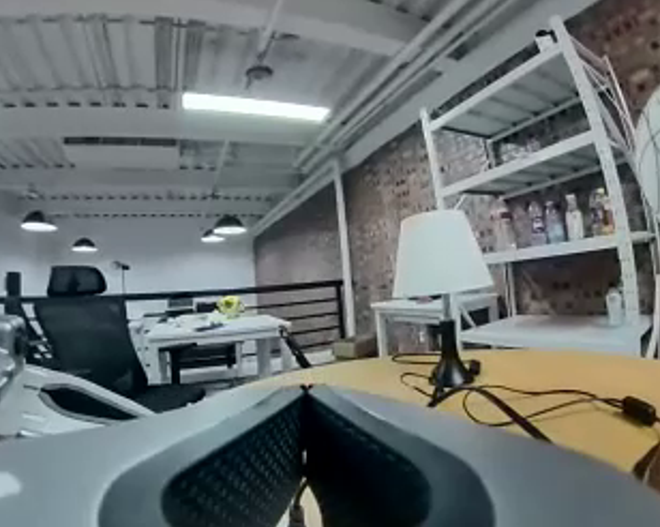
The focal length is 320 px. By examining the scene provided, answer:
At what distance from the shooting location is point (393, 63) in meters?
2.001

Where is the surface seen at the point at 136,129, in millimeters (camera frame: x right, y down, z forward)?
(-1879, -1271, 2649)

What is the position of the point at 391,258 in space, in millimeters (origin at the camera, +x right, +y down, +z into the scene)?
(587, -48, 3075)

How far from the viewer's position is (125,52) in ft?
6.195

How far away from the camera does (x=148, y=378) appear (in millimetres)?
1460

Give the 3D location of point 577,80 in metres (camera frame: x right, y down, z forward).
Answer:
(0.962, -0.677, 0.951)

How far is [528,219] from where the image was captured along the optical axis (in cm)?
179.5

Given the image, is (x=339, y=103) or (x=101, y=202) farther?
(x=101, y=202)

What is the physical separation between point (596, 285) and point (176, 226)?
5015 millimetres

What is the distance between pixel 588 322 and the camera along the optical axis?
1.343 m

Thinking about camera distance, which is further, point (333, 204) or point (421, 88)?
point (333, 204)

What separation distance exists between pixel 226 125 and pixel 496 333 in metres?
2.947

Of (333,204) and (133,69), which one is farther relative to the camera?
(333,204)

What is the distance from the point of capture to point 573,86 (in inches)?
50.17

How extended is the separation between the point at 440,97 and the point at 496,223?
1.334 metres

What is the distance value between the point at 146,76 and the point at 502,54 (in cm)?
276.9

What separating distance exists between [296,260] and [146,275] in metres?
2.320

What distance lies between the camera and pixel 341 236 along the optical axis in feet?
12.152

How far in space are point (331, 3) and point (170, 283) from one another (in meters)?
4.319

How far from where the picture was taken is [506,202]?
1902mm

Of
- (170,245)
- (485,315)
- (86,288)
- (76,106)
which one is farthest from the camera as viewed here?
(170,245)

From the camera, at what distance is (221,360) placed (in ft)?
10.269

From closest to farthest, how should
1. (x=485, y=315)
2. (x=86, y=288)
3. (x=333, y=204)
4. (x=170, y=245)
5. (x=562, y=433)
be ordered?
(x=562, y=433), (x=86, y=288), (x=485, y=315), (x=333, y=204), (x=170, y=245)
